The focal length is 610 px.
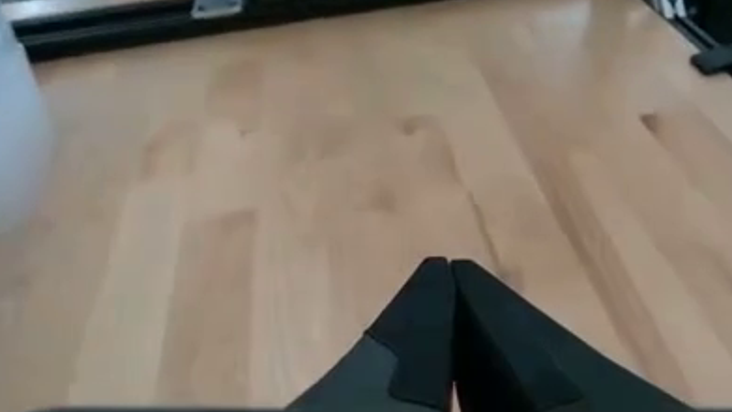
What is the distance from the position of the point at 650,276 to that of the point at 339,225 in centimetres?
18.5

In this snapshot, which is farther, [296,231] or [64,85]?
[64,85]

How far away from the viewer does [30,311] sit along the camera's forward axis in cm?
36.7

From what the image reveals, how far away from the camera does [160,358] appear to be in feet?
1.078

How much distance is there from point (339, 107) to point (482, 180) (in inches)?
5.85

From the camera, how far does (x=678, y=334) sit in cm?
29.9

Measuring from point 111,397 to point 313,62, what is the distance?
0.345 metres

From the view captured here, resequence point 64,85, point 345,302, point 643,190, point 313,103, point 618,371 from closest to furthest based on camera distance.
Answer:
1. point 618,371
2. point 345,302
3. point 643,190
4. point 313,103
5. point 64,85

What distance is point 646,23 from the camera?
54.0cm

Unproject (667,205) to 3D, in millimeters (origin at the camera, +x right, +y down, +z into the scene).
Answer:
(186, -1, 365)

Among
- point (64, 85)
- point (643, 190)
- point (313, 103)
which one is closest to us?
point (643, 190)

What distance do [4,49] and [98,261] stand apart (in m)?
0.171

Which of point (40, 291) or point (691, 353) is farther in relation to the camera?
point (40, 291)

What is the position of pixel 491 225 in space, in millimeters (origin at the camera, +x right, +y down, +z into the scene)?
(78, 12, 372)

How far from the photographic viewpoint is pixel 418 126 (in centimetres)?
46.0

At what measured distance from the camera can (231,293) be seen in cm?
35.8

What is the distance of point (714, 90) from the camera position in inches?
17.67

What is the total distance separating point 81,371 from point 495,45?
0.413m

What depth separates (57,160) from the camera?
48.7 centimetres

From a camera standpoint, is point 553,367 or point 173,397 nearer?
point 553,367

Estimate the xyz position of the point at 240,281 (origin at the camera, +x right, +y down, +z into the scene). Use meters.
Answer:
(-0.074, 0.045, 0.364)

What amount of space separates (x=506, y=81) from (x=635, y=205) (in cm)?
16.9

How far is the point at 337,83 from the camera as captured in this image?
52.4 cm
